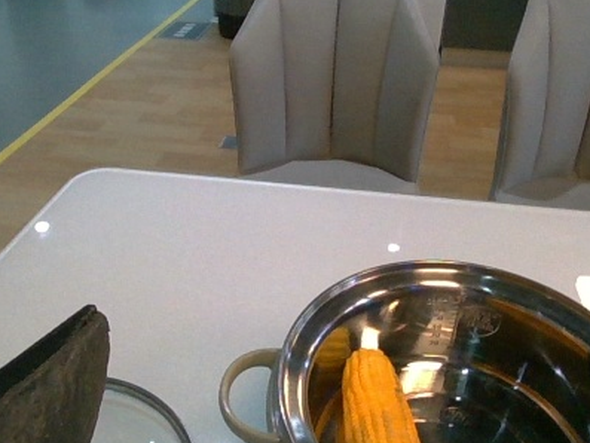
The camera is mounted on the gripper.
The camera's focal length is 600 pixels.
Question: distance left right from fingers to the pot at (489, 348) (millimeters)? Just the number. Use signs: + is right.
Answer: +140

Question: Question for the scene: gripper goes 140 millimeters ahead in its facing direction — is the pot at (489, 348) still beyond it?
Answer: yes

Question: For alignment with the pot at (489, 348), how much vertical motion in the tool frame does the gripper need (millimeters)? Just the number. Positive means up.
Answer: -250

